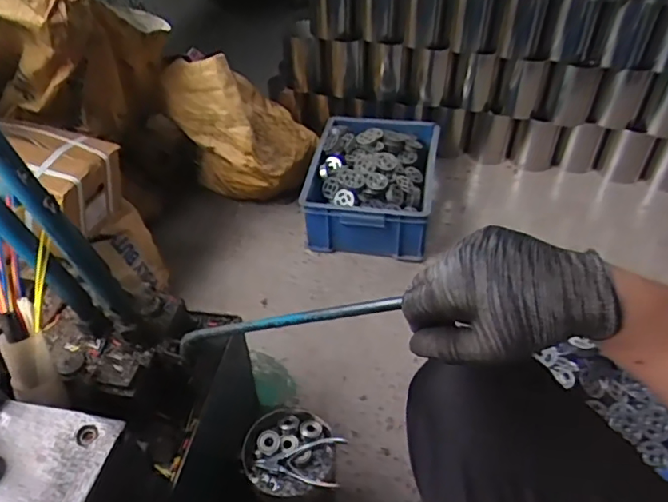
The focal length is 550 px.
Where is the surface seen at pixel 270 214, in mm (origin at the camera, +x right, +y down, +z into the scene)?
(-172, -99, 1486)

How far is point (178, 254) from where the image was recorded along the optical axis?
1.282 m

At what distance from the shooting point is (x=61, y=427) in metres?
0.525

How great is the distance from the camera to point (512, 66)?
5.106ft

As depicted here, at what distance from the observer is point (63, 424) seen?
526 millimetres

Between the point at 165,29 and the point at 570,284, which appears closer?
the point at 570,284

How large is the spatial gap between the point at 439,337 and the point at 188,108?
1.020 metres

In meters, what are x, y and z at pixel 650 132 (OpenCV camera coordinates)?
(0.875, -0.329, 1.515)

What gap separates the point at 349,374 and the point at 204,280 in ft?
1.322

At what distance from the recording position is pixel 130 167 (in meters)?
1.428

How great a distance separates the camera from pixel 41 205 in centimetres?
54.0

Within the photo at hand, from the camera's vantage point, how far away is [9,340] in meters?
0.599

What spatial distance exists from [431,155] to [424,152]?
0.050 m

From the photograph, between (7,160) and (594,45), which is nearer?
(7,160)

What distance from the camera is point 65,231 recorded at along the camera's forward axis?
57.5 cm

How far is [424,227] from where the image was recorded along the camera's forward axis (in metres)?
1.246

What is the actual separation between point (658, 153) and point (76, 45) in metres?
1.504

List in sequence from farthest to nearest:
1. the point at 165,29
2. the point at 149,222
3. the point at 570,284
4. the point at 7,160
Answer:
the point at 149,222, the point at 165,29, the point at 7,160, the point at 570,284

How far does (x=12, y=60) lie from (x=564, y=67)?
132.9 centimetres

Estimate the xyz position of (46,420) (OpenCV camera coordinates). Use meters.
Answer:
(-0.278, 0.164, 0.530)

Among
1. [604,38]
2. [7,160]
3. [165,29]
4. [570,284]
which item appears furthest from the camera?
[604,38]

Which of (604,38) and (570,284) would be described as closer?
(570,284)

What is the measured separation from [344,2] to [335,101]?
26.1 cm
